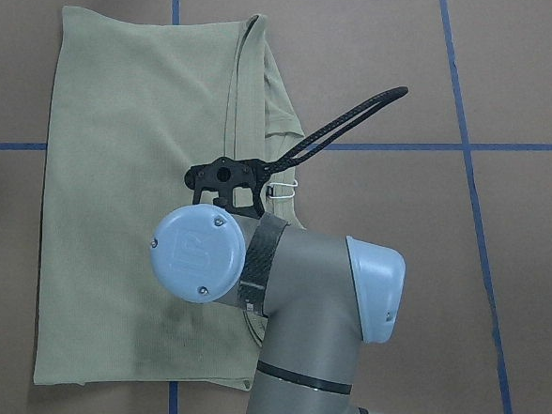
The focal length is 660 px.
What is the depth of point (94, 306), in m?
0.799
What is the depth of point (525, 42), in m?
0.966
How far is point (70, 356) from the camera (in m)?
0.768
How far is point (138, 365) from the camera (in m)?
0.781
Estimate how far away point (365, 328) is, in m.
0.495
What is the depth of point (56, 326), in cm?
78.2
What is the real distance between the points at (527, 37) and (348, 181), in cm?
36.8
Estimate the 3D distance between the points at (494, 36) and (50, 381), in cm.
79.5
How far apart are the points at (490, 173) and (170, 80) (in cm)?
45.7
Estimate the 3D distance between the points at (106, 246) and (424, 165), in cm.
44.2
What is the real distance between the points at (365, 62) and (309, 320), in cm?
57.3
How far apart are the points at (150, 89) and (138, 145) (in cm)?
8.8
